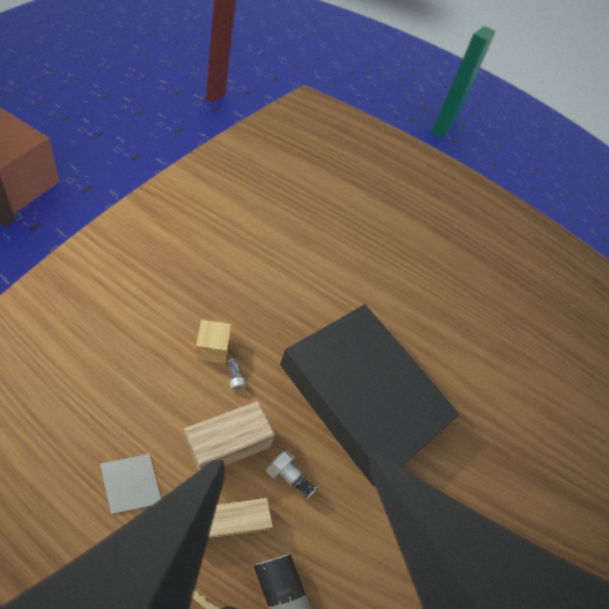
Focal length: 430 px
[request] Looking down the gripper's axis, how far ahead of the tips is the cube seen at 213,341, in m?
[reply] 0.284 meters
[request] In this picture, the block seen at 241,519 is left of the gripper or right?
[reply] left
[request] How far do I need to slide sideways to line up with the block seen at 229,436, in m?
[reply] left by 0.051 meters
